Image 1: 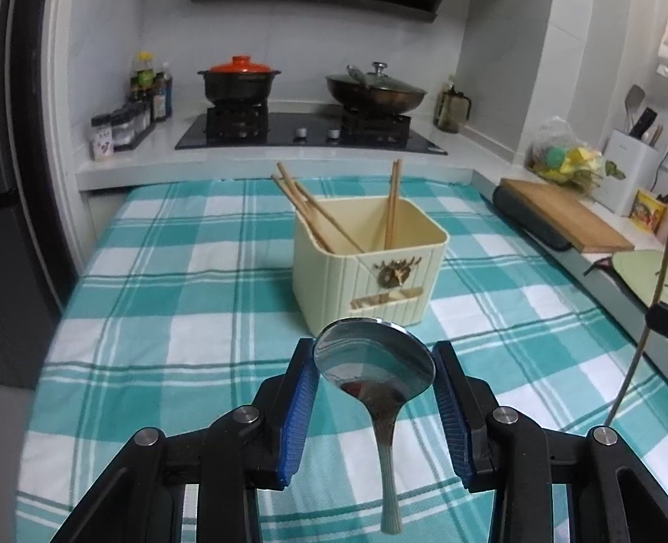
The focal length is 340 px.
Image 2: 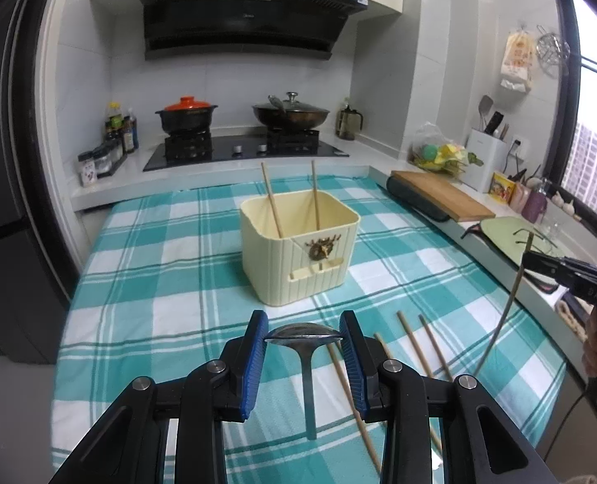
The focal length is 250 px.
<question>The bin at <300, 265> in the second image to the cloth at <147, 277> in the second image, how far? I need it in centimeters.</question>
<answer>approximately 27.8 cm</answer>
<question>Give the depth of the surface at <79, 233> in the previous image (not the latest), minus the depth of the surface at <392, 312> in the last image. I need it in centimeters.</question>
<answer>27.7 cm</answer>
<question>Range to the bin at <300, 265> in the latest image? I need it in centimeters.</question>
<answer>approximately 34.8 cm</answer>
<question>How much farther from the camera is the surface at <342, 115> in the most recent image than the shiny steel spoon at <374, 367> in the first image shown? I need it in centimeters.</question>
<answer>110.0 cm</answer>
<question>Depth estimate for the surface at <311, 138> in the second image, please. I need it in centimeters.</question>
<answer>approximately 98.4 cm</answer>
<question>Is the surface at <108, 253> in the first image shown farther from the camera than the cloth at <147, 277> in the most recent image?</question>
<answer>yes</answer>
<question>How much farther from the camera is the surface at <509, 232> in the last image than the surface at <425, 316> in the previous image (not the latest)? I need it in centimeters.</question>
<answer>7.0 cm</answer>
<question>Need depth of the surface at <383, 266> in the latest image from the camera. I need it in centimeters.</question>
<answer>approximately 48.0 cm</answer>
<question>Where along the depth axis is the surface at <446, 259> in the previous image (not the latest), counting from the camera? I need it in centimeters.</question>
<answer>approximately 56.6 cm</answer>
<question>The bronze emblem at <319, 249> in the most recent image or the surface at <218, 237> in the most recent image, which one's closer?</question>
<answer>the bronze emblem at <319, 249> in the most recent image</answer>
